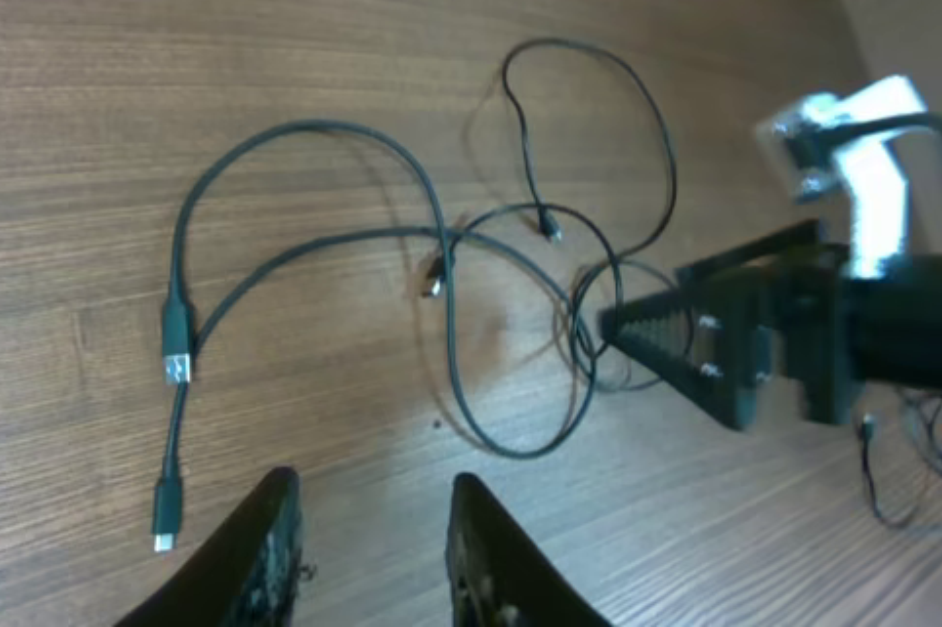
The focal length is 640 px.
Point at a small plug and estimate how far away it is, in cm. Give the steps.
Position in the image: (167, 516)
Edges: (167, 477), (167, 551)
Size in pixels = 551 - 477 = 74 px
Real size: about 3.3 cm
Distance from the camera = focal length * real size / size in pixels = 640 * 3.3 / 74 = 28.5 cm
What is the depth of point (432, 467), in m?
0.366
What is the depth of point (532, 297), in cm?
43.5
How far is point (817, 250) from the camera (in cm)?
26.1
